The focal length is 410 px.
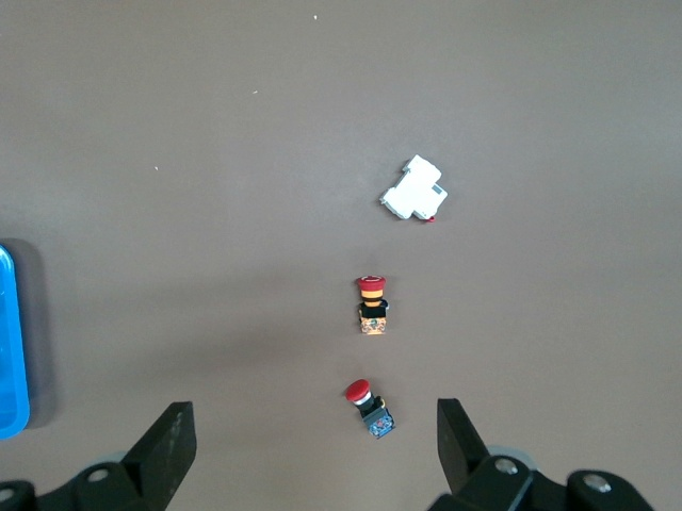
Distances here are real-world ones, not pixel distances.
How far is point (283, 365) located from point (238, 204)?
236mm

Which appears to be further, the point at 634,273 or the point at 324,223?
the point at 634,273

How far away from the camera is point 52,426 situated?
57.4 centimetres

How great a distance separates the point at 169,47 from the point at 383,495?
0.705 m

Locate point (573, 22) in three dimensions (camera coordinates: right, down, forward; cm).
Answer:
(32.2, -32.8, 57.0)

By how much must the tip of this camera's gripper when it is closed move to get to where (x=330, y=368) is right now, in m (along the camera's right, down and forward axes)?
(-0.007, 0.102, 0.431)

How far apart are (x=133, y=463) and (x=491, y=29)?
640 millimetres

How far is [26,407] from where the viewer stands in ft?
1.760

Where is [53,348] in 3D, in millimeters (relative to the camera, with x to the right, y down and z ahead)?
(-399, 126, 563)

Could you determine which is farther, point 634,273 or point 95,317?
point 634,273

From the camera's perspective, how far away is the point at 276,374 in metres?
0.590

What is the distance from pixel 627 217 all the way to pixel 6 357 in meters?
0.900

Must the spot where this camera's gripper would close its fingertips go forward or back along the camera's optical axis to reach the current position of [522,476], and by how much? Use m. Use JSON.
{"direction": "back", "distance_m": 0.064}

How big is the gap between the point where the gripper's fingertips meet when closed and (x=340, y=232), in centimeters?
42.3

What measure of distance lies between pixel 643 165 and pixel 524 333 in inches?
11.85

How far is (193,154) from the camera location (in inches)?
21.72

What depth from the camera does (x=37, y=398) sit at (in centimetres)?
56.8

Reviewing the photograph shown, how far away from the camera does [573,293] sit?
2.003ft

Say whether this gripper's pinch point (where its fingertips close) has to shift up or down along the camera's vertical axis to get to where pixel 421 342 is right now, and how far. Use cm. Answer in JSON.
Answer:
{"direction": "down", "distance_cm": 6.4}

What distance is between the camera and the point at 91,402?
0.575 m

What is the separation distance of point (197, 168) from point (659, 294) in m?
0.702

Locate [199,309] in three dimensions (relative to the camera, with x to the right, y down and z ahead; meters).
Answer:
(-0.200, 0.073, 0.573)

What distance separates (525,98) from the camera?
1.890 ft

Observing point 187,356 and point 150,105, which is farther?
point 187,356

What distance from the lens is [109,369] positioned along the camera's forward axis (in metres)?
0.572
